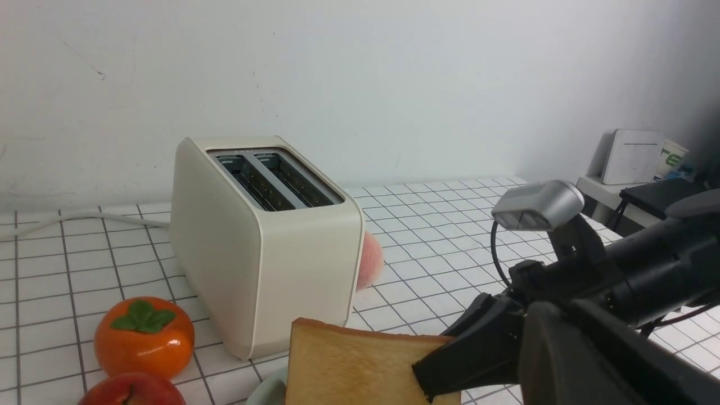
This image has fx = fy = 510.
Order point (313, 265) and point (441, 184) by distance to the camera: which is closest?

point (313, 265)

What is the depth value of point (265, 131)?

around 0.793 meters

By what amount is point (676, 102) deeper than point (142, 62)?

around 0.638 meters

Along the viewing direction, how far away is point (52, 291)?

around 0.535 meters

